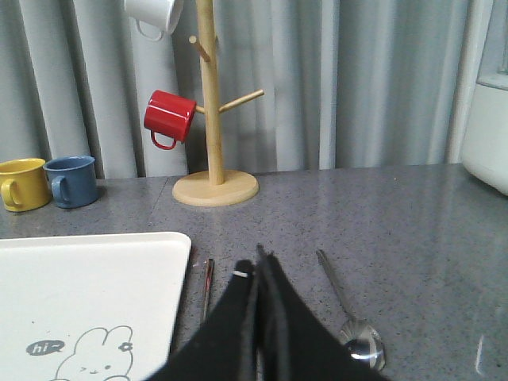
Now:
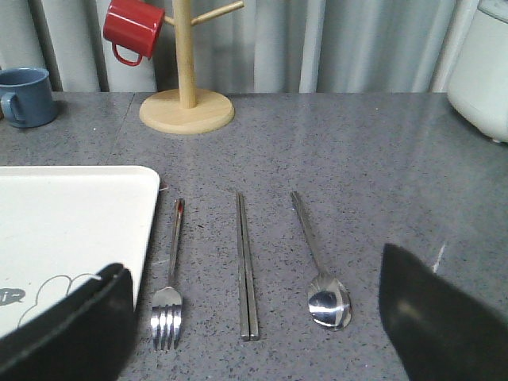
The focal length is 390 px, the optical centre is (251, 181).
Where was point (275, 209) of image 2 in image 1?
[302, 266]
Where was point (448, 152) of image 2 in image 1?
[470, 211]
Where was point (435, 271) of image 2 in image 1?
[469, 316]
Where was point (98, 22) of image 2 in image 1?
[138, 116]
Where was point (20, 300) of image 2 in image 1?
[59, 350]
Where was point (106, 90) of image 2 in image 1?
[143, 175]
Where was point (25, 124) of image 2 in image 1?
[70, 204]
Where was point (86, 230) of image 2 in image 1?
[123, 288]
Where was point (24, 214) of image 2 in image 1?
[66, 277]
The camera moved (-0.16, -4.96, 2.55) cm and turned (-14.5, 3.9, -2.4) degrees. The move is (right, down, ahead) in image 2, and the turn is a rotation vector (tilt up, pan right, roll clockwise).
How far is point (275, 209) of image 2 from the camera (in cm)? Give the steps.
Same point in image 1: (302, 266)
Lens distortion: small
Corrected for the turn = (302, 266) rotated by (14.5, -3.9, 2.4) degrees = (273, 167)
Shift in y = 167 - 209 = -42 px
Pixels from centre = 167 - 181 = -14 px
Depth = (focal length · move down - pixels from centre · move ahead) / shift = (390 · (-4.96) - (-14) · 2.55) / (-42) = (-1934.4 - (-35.7)) / (-42) = -1898.7 / (-42) = 45.2 cm
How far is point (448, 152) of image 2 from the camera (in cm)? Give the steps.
Same point in image 1: (470, 211)
Lens distortion: small
Corrected for the turn = (470, 211) rotated by (14.5, -3.9, 2.4) degrees = (439, 121)
Shift in y = 121 - 152 = -31 px
Pixels from centre = 121 - 181 = -60 px
Depth = (focal length · move down - pixels from centre · move ahead) / shift = (390 · (-4.96) - (-60) · 2.55) / (-31) = (-1934.4 - (-153)) / (-31) = -1781.4 / (-31) = 57.5 cm
